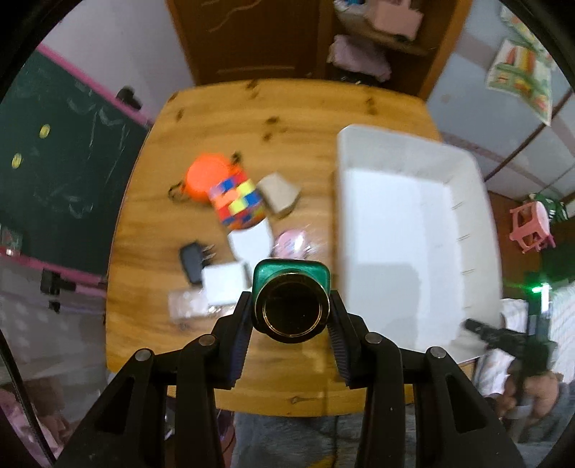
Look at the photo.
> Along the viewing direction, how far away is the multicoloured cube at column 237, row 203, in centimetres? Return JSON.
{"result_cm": 27.1}
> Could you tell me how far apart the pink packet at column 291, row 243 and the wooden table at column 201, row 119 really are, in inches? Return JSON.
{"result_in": 13.0}
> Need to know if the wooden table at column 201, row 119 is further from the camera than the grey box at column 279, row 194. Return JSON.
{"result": true}
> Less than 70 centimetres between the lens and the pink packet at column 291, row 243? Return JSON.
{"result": true}
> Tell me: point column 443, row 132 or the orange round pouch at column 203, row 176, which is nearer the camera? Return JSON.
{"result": "orange round pouch at column 203, row 176"}
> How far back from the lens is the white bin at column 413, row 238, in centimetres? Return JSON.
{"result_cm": 30.7}
